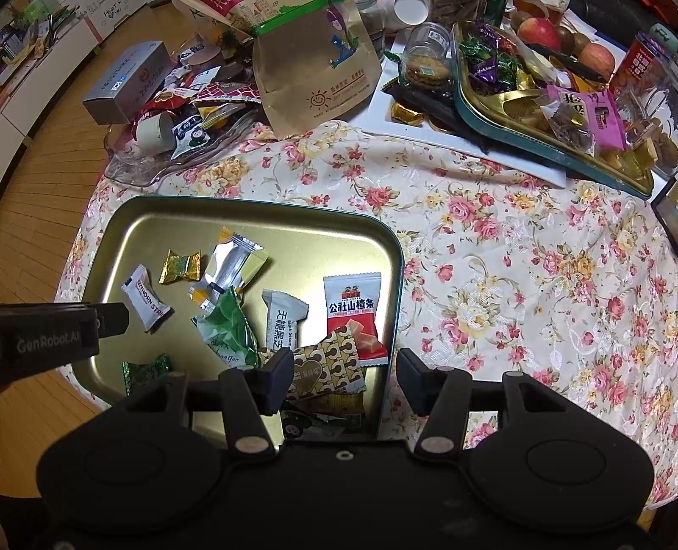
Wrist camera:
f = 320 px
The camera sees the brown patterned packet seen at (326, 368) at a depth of 8.4 in.
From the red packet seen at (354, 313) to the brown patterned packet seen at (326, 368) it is 1.9 in.
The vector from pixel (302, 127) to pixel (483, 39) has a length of 9.4 in.
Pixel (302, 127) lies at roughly 11.6 in from the camera.
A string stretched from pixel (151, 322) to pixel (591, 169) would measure 18.2 in.
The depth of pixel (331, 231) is 10.6 in.
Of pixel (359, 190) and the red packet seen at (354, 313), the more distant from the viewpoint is pixel (359, 190).
